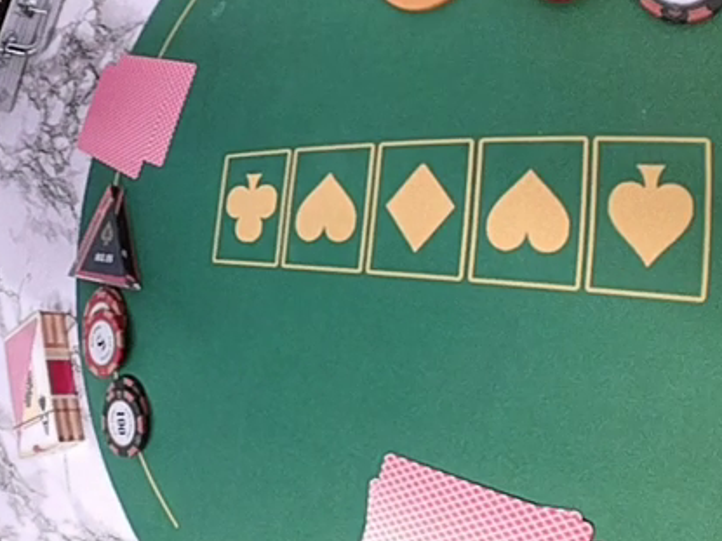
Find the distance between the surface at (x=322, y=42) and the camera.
0.274 meters

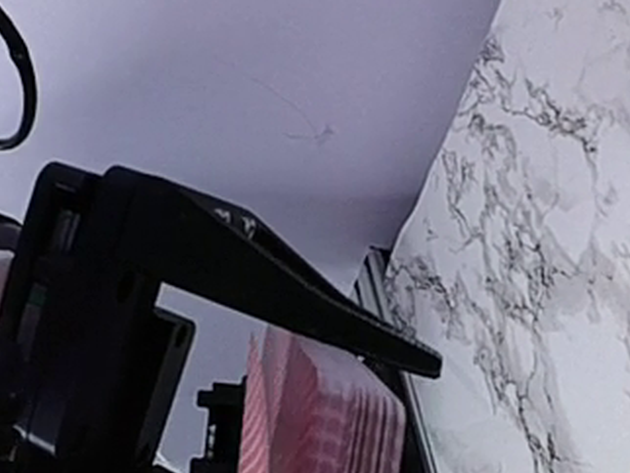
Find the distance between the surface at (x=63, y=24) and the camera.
0.489 meters

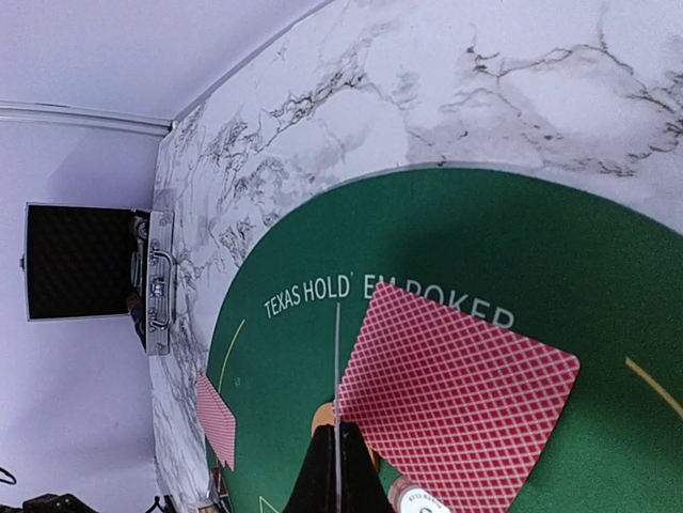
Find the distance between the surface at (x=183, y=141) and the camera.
0.462 meters

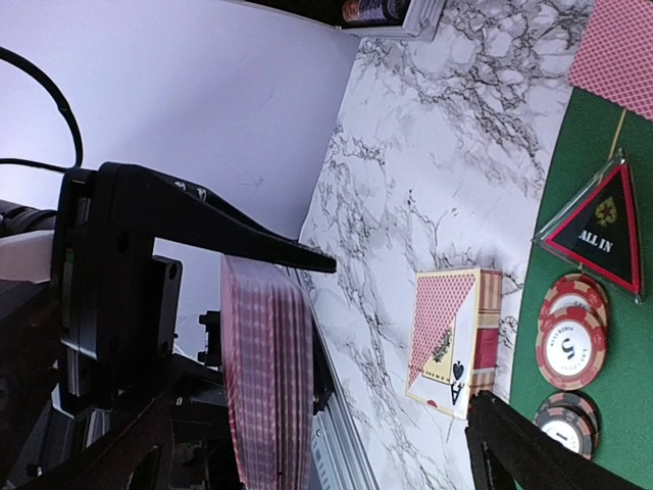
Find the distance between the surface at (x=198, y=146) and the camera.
0.514 meters

